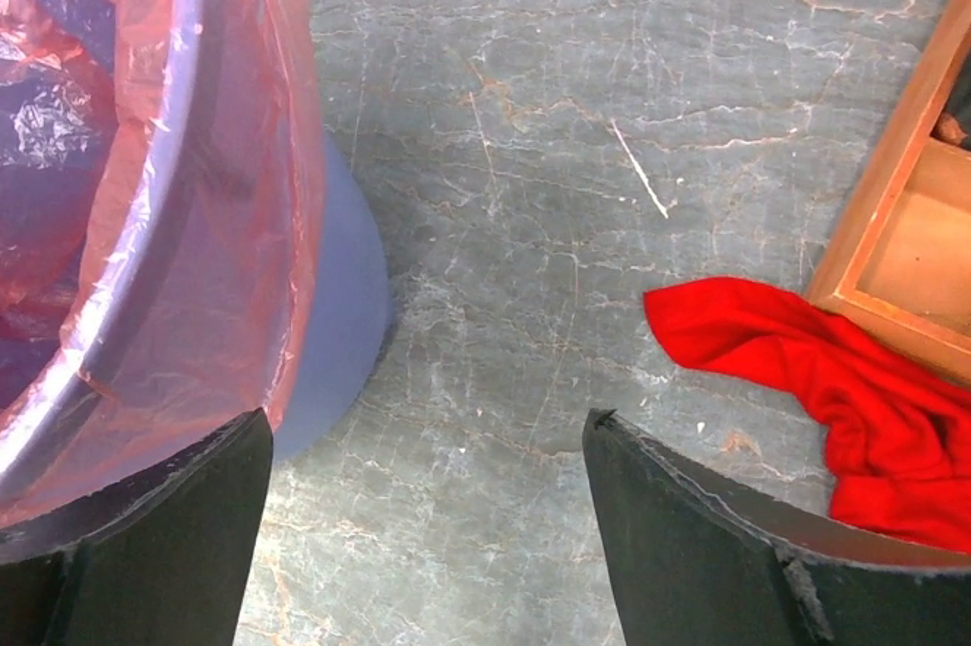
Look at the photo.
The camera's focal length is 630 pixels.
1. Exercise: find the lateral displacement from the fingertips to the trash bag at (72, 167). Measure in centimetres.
Looks like 14.3 cm to the left.
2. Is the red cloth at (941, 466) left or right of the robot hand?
Right, I think.
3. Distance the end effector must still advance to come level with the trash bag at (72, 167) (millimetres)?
Estimated 135 mm.
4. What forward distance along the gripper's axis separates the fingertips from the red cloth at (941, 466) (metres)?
Approx. 0.068 m.
